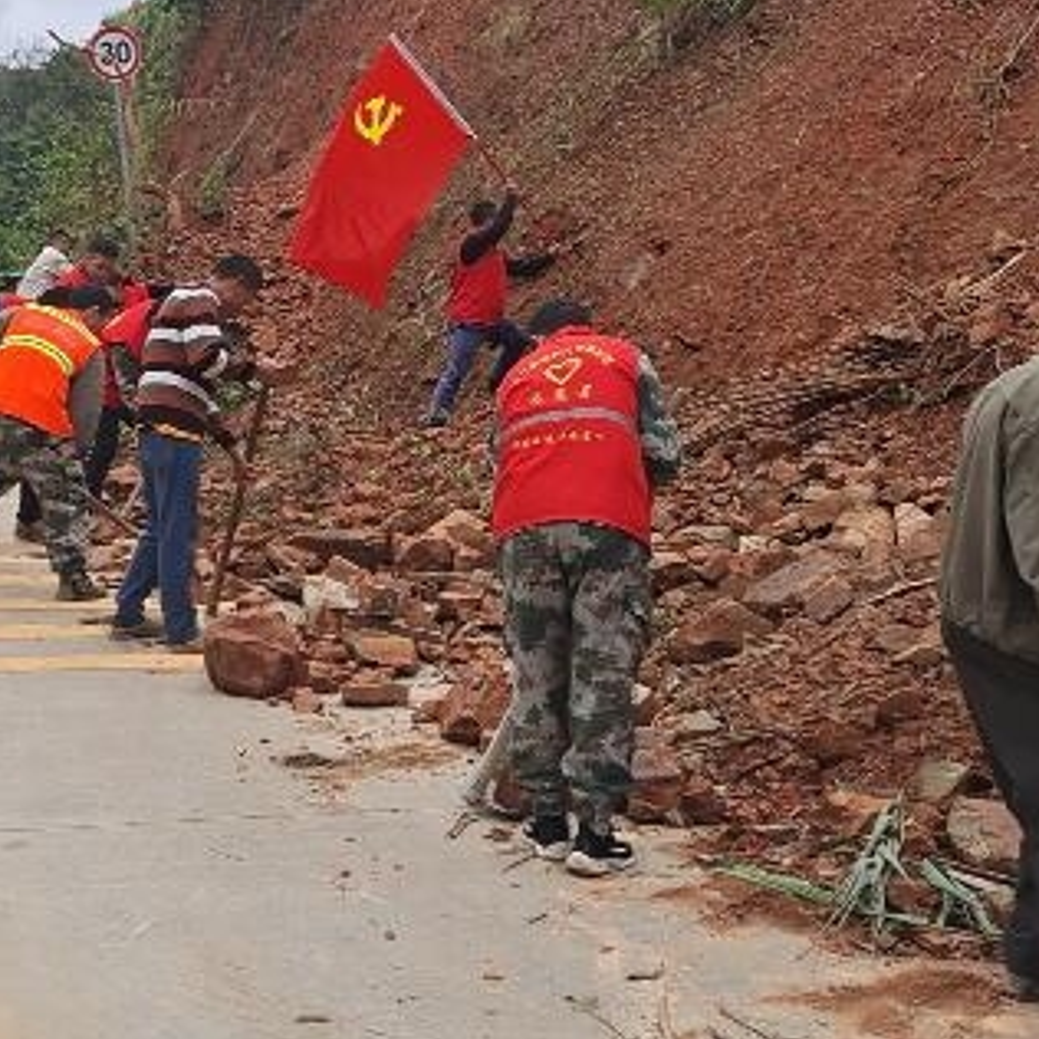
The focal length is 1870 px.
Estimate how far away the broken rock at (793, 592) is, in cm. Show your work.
Opposite edges: (756, 613), (851, 569)
Physical size ≈ 35.1 cm
Size in the image = √((851 - 756)² + (613 - 569)²) = 105 px
Depth = focal length · physical size / size in the image = 1870 · 35.1 / 105 = 625.1 cm
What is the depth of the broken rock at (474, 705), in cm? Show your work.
Opposite edges: (509, 671), (444, 739)
Physical size ≈ 30.5 cm
Size in the image = √((509 - 444)² + (739 - 671)²) = 94 px
Depth = focal length · physical size / size in the image = 1870 · 30.5 / 94 = 606.8 cm
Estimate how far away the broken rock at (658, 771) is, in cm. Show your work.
Opposite edges: (654, 729), (648, 822)
Physical size ≈ 26.1 cm
Size in the image = √((654 - 648)² + (822 - 729)²) = 93 px
Depth = focal length · physical size / size in the image = 1870 · 26.1 / 93 = 524.8 cm
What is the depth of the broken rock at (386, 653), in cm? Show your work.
Opposite edges: (344, 643), (419, 659)
Physical size ≈ 28.4 cm
Size in the image = √((419 - 344)² + (659 - 643)²) = 77 px
Depth = focal length · physical size / size in the image = 1870 · 28.4 / 77 = 689.7 cm
